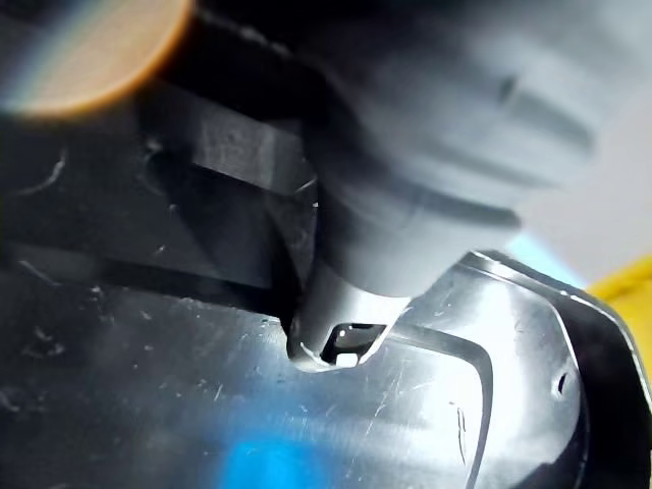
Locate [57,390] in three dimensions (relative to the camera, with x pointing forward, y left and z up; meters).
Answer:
(0.088, 0.080, -0.040)

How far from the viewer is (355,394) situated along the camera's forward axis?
4.65 inches

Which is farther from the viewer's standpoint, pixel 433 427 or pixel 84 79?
pixel 433 427

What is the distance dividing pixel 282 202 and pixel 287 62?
4.3 cm

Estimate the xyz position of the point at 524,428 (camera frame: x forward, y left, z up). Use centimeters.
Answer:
(15.4, -9.4, -8.8)

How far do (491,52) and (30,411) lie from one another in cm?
16.0

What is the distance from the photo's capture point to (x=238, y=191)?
10.3 cm

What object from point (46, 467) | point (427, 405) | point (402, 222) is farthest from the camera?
point (427, 405)

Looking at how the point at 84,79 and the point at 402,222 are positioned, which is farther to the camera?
the point at 84,79

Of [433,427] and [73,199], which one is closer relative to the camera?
[73,199]

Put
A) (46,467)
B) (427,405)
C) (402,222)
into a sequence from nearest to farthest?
(402,222) < (46,467) < (427,405)

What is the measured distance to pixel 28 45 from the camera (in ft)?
0.278

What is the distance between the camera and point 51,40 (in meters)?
0.087

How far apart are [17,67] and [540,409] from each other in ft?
0.810

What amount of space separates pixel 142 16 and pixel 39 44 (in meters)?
0.029

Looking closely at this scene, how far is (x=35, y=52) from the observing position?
85 mm

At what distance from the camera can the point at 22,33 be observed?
0.276ft

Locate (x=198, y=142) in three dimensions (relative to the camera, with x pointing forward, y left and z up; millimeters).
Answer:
(99, 44, 35)

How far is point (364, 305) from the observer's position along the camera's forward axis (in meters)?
0.074

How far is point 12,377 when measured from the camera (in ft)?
0.274

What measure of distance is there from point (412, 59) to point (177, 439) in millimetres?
138

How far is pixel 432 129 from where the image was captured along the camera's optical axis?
90 millimetres

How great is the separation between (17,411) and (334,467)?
99 mm
